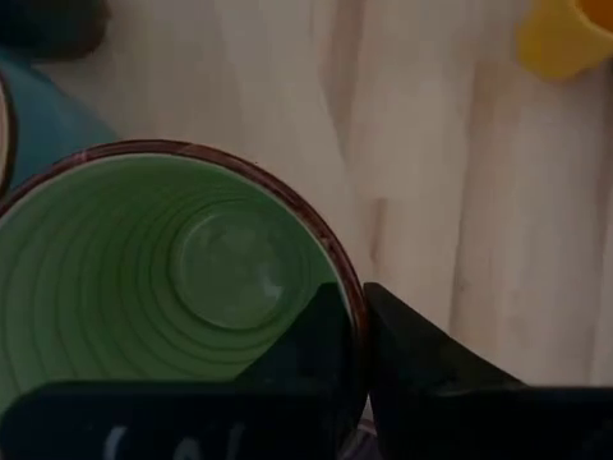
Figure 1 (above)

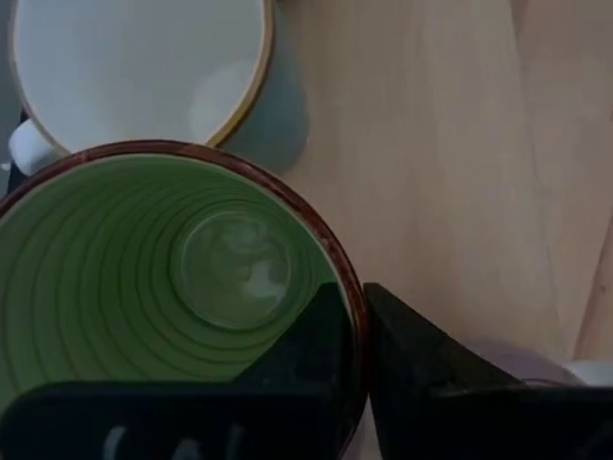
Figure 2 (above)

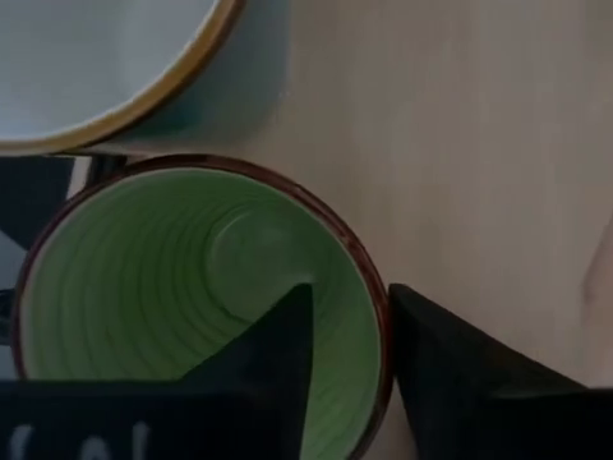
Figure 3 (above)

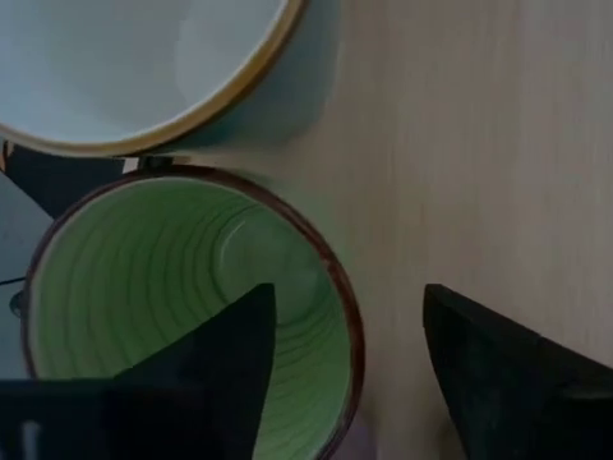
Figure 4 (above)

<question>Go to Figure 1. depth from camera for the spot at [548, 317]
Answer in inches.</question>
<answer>14.7</answer>
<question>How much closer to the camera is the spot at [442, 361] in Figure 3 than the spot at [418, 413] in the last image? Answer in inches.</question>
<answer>4.8</answer>
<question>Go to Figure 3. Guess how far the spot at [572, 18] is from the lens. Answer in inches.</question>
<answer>11.8</answer>
